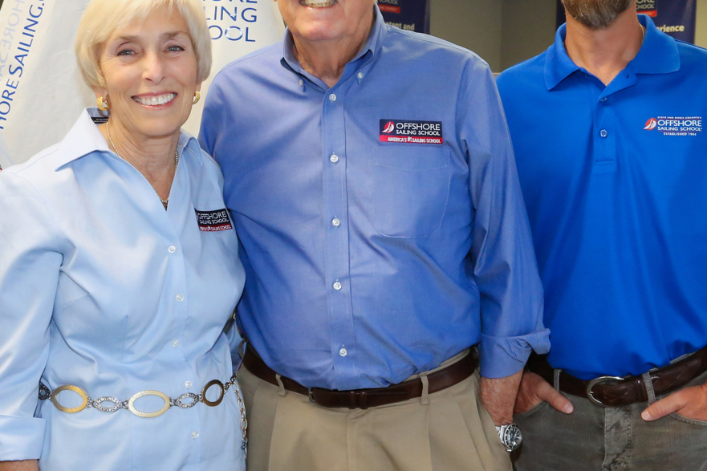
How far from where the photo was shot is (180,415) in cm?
150

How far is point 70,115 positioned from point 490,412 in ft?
3.80

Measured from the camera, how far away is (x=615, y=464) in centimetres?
188

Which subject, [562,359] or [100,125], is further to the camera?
[562,359]

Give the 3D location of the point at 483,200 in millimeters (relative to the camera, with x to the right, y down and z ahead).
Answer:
(225, -61, 1715)

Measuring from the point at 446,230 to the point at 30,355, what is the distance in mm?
705

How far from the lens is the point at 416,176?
169cm

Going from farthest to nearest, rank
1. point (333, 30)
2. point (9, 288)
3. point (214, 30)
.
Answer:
point (214, 30) > point (333, 30) > point (9, 288)

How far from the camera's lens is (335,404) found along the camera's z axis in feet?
5.45

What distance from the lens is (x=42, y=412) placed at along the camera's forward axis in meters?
1.46

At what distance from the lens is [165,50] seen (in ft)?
4.95

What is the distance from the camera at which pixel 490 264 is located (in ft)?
5.64

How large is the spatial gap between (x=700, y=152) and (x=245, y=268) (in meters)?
0.89

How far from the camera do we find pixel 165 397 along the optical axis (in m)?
1.48

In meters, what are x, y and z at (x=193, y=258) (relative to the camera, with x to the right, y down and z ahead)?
(-0.25, 0.03, 1.54)

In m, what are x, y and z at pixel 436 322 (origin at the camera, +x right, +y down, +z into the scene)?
(0.14, 0.15, 1.69)

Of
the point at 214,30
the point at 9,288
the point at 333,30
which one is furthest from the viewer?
the point at 214,30

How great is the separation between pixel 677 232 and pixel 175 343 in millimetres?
967

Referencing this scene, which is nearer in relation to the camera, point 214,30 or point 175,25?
point 175,25

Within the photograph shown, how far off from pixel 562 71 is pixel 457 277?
50 centimetres

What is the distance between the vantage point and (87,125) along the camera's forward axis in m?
1.50

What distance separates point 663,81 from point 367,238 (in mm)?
689

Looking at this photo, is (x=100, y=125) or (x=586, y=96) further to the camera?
(x=586, y=96)
